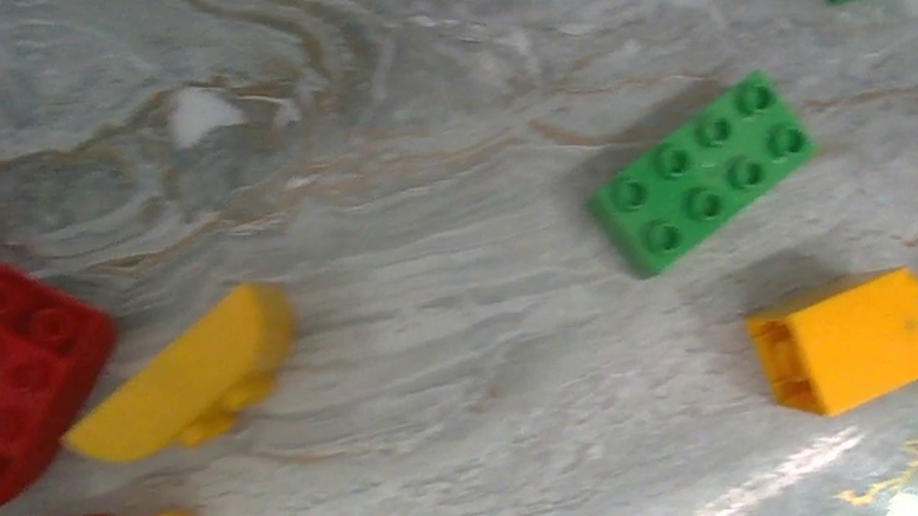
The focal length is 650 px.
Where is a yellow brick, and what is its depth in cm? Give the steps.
Location: (187, 396)
Edge pixels: (112, 460), (290, 309)
Apparent span = √((290 - 112)² + (460 - 309)²) = 233 px
True span ≈ 6.1 cm
Depth = focal length · true span / apparent span = 650 · 6.1 / 233 = 17.0 cm
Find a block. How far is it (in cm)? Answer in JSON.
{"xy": [854, 341], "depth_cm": 18.3}
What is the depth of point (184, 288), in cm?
20.3
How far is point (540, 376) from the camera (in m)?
0.209
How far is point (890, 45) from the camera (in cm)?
21.7
